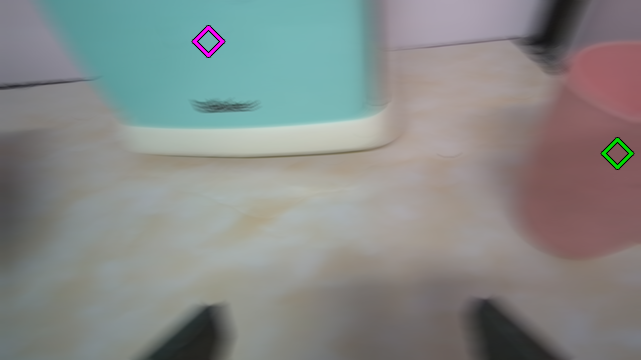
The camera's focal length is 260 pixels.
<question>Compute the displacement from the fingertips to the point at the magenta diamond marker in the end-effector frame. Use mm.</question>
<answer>left: 105mm, up: 78mm and forward: 151mm</answer>
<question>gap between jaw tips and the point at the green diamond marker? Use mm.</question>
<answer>132mm</answer>
